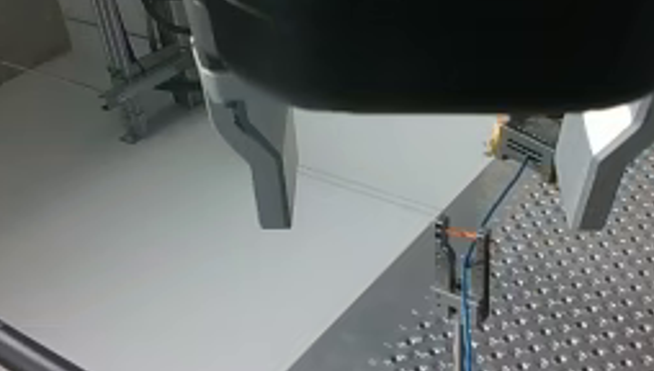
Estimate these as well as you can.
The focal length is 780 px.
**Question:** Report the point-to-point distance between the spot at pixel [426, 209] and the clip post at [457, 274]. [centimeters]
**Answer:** 144

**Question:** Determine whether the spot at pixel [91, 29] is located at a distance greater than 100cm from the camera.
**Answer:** Yes.

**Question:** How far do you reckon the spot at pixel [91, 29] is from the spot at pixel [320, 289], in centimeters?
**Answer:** 153

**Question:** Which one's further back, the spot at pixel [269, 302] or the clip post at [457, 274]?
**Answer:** spot at pixel [269, 302]

